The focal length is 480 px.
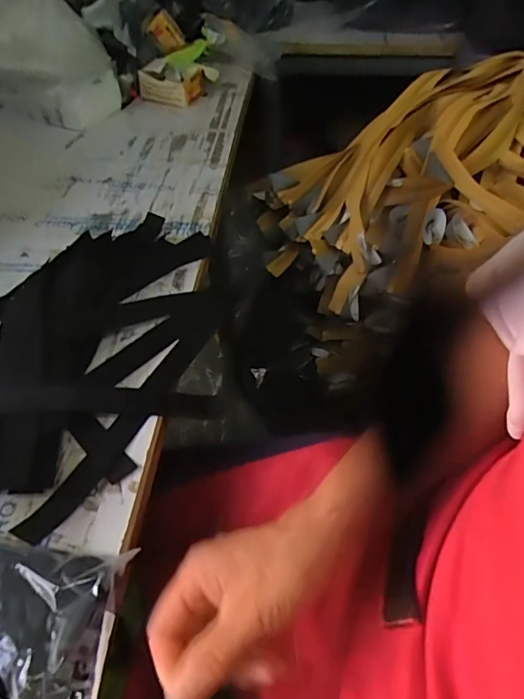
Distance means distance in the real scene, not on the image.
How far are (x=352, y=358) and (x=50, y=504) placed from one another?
521 mm

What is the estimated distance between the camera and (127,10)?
0.840 m

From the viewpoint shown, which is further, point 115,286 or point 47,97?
point 47,97

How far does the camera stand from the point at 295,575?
265mm

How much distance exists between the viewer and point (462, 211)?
0.598 metres

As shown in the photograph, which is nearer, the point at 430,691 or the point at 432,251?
the point at 430,691

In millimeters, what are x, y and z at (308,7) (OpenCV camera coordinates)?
(107, -790, 1105)

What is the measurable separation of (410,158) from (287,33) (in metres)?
0.590

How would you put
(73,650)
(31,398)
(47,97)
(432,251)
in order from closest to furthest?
(73,650) → (31,398) → (432,251) → (47,97)

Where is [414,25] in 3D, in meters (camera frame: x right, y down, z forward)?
(0.323, -0.687, 1.015)

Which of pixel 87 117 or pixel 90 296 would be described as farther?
pixel 87 117

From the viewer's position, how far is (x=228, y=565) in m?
0.274

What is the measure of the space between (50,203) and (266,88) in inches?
27.54

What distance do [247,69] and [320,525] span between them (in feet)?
2.982

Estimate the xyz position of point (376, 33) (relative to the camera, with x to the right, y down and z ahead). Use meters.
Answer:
(0.250, -0.690, 1.043)

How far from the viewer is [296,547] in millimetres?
274

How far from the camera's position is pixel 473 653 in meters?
0.235

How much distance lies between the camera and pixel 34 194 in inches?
25.88

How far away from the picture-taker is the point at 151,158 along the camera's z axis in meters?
0.723

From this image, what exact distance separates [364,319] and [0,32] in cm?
69.1

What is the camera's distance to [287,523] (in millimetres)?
285

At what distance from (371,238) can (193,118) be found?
1.218ft

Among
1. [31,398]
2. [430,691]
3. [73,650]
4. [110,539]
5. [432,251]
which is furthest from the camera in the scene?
[432,251]
